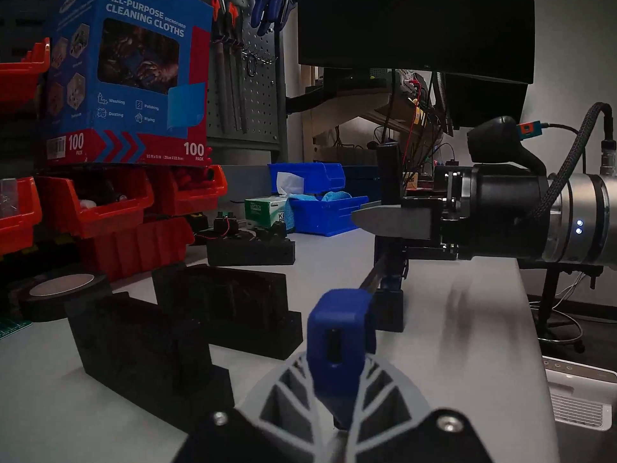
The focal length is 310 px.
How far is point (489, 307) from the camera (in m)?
0.316
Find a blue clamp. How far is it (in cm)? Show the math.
Pixel: (341, 333)
Endpoints: (307, 359), (365, 359)
Size in the image = 365 - 307 = 58 px
Real size ≈ 2.2 cm
Distance from the camera = focal length × real size / size in the image = 310 × 2.2 / 58 = 11.8 cm
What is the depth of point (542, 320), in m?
1.603
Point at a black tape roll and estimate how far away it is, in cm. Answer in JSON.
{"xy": [42, 302], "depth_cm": 28.3}
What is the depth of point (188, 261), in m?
0.500
